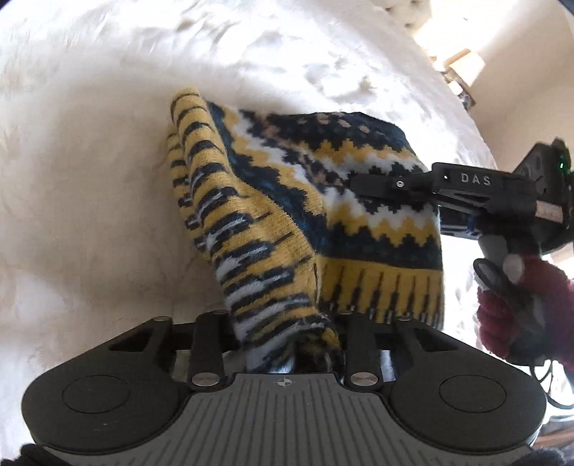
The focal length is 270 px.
Question: I'd like the distance from the camera to pixel (260, 25). In centimeters, please. Round it. Tell me briefly.
Answer: 32cm.

Question: Between pixel (84, 219) and pixel (337, 103), which is nearer the lens? Tell me briefly.
Answer: Pixel (84, 219), it seems.

Question: What is the distance between the camera and pixel (339, 148) (centimeters)? Round it. Tell me briefly.
Answer: Looks like 17cm.

Question: Work out whether pixel (422, 33) or the white bedspread at (89, 178) is the more distant one. Tell me briefly.
Answer: Pixel (422, 33).

Question: What's the spatial distance between the white bedspread at (89, 178) and pixel (339, 148) (centimeters)? Round it. Answer in a sentence.
Answer: That's roughly 15cm.

Question: Please report the distance between the lens and pixel (157, 62). In centimeters, please. Round it. Tell me briefly.
Answer: About 17cm.

Question: Camera-to-pixel (153, 337) range (centimeters)? Round it. Tell me briefly.
Answer: Approximately 8cm.

